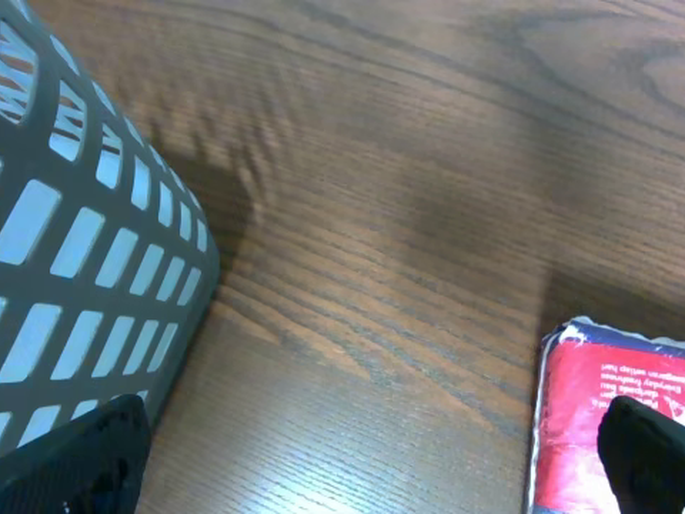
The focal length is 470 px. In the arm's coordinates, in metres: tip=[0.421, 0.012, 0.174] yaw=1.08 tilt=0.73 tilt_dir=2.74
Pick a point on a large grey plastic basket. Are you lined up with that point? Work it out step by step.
Large grey plastic basket: at (66, 250)
Going straight down, the gripper lands at: (395, 398)
Gap right in the picture ≈ -0.103 m
Gap up in the picture ≈ 0.048 m
Picture right, in the arm's axes = (cos(yaw), sin(yaw)) = (cos(1.08), sin(1.08)) = (0.471, 0.882)
Picture up, in the arm's axes = (-sin(yaw), cos(yaw)) = (-0.882, 0.471)
Move = gap right × picture right + gap up × picture up = -0.103 × (0.471, 0.882) + 0.048 × (-0.882, 0.471) = (-0.091, -0.068) m
Target = tip + move = (0.421, 0.012) + (-0.091, -0.068) = (0.330, -0.056) m
Length of the move = √((-0.091)² + (-0.068)²) = 0.114 m
Lined up (within 0.02 m)? 0.114 ≥ 0.02, so no
